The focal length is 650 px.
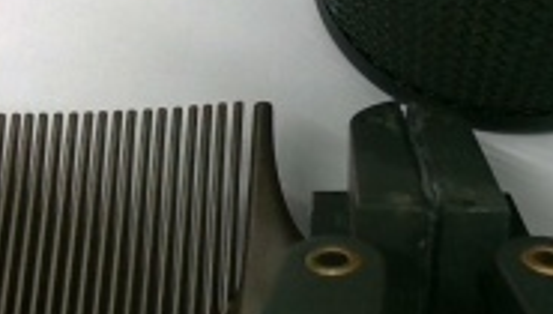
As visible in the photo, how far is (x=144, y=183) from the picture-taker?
0.105 m

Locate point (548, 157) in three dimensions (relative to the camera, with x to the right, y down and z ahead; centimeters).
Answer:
(5.1, 0.0, 11.6)

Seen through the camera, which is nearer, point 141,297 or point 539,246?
point 539,246

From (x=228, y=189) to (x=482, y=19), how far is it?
0.155 feet

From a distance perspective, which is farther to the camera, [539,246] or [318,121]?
[318,121]

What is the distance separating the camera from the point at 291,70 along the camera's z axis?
13.2cm

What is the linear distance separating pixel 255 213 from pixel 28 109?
0.065 m

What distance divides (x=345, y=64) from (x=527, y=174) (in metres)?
0.042

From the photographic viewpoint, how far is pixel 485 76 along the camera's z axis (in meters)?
0.107

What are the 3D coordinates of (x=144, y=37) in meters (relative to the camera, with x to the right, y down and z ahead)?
(-0.028, -0.026, 0.141)

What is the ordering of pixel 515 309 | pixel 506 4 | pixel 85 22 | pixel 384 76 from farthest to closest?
pixel 85 22, pixel 384 76, pixel 506 4, pixel 515 309

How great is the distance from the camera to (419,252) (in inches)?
2.84

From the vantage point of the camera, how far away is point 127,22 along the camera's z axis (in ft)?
0.469

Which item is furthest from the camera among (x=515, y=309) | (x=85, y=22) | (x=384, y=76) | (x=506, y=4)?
(x=85, y=22)

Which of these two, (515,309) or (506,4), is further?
(506,4)

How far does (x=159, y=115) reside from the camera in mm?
111

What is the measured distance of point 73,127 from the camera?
0.113 m

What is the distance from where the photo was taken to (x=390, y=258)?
7.3cm

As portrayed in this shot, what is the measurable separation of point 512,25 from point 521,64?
0.034 feet

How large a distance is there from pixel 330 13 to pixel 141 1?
0.043 m

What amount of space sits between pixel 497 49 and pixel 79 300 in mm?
74

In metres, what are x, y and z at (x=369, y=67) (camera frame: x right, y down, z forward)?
(0.018, -0.018, 0.125)

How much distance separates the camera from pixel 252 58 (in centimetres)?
13.5
